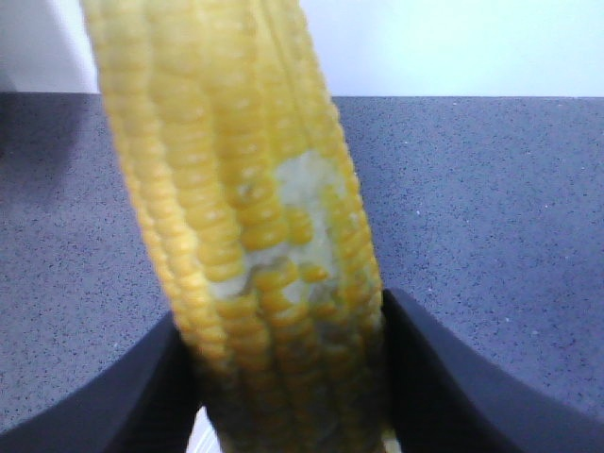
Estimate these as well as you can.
Is the spot at pixel column 379, row 335 farther from the camera than the spot at pixel column 566, row 207? Answer in JSON. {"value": false}
Tell me how much more distant the spot at pixel column 100, row 211 is than the spot at pixel column 324, row 341. Measure in cm. Answer in JSON. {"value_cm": 41.9}
Please report the distance between the lens and the spot at pixel column 412, row 289. Measure in cm. Answer in JSON. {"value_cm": 44.1}
How much deeper does the spot at pixel column 555, row 58 sit in the image than the spot at pixel column 307, row 286? Measure in cm. Answer in JSON. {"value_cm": 39.9}
Measure how far the spot at pixel column 412, row 289 and the spot at pixel column 324, row 341 are from each other. Measure in cm. Answer in JSON. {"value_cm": 36.8}
In three-dimensional space, how far apart are the spot at pixel column 555, row 58 and the spot at pixel column 379, row 335? Measure in cm. Answer in JSON. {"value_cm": 49.8}
